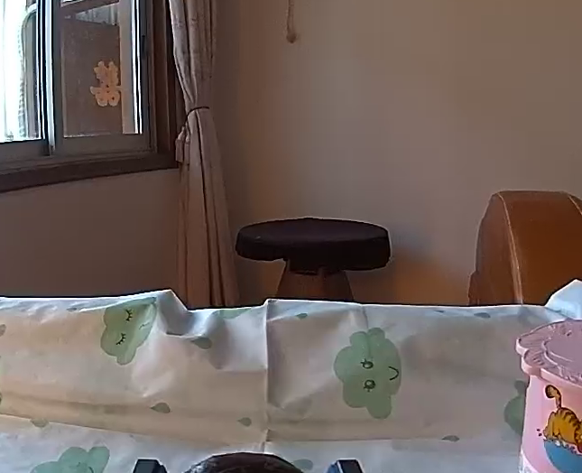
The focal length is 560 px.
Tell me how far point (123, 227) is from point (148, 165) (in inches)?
11.91

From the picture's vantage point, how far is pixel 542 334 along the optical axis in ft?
0.96

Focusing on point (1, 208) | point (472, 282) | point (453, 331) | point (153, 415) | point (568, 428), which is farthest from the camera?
point (472, 282)

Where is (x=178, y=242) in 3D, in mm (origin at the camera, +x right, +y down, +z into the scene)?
(-494, 21, 2410)

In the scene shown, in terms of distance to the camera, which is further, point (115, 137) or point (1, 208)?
point (115, 137)

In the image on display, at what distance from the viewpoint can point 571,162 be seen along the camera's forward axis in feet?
7.04

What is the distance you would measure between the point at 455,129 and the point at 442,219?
0.40 m

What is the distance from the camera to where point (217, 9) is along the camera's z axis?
8.395ft

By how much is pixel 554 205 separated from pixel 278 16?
1690 mm

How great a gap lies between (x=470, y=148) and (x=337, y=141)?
594 millimetres

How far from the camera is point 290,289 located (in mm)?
2158

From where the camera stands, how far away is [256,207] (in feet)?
8.70

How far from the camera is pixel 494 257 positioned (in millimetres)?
1445

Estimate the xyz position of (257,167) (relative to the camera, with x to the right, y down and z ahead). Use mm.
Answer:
(-155, -331, 2631)

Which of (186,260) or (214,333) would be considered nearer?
(214,333)

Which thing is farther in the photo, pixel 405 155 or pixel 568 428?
pixel 405 155

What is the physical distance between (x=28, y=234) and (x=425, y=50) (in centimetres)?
176.4

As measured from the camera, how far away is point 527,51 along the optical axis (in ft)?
7.03

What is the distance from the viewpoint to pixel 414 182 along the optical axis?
94.59 inches

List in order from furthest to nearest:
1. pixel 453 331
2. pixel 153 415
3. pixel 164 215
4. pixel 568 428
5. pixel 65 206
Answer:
pixel 164 215
pixel 65 206
pixel 453 331
pixel 153 415
pixel 568 428

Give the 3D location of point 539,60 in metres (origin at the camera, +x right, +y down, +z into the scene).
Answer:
(1.060, -0.783, 2.131)

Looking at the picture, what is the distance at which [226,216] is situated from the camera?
2.47 metres

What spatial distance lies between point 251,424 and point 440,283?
86.18 inches
